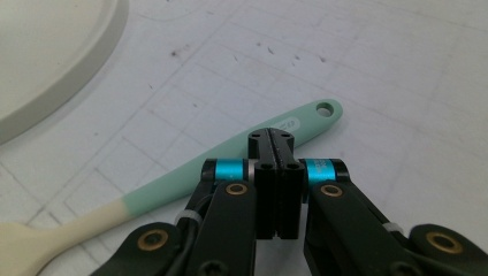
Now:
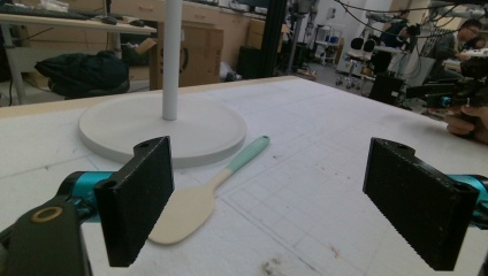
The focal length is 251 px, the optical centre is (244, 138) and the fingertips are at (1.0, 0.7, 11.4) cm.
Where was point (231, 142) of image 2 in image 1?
[91, 39]
